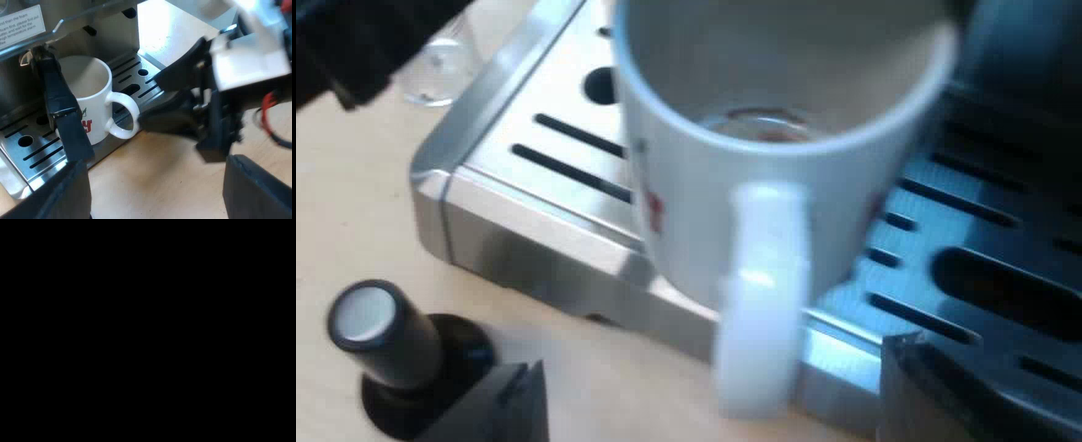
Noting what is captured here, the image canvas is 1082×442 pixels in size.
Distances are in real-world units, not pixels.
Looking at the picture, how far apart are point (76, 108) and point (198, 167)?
260 mm

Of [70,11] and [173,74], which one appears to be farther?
[173,74]

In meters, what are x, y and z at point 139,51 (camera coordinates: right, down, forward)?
(-0.019, -0.125, 0.532)

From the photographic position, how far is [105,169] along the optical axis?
1.374 ft

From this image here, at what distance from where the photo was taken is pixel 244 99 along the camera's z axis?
22.1 cm

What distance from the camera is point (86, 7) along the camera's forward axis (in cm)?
25.4

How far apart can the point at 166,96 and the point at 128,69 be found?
8.8 centimetres

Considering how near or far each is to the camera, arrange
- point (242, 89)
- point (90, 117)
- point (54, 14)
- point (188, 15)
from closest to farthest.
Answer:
point (242, 89) < point (54, 14) < point (90, 117) < point (188, 15)

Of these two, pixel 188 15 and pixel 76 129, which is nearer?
pixel 76 129

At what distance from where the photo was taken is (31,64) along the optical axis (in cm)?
28.2

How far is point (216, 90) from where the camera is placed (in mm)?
216

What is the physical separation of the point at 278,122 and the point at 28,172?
0.427 m

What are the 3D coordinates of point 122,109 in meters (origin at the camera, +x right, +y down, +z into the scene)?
(-0.042, -0.010, 0.426)

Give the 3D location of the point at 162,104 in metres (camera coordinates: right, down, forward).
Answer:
(0.013, -0.011, 0.260)

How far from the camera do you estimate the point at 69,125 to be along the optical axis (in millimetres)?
227

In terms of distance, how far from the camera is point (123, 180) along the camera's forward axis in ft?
1.347

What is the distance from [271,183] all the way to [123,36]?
1.407 ft

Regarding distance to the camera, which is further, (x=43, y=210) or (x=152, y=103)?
(x=152, y=103)

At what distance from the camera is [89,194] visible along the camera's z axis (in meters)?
0.121

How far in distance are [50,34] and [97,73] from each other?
0.401 ft

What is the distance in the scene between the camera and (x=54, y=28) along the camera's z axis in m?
0.241

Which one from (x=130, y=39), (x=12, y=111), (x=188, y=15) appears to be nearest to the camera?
(x=12, y=111)

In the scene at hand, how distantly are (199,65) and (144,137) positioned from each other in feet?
0.771
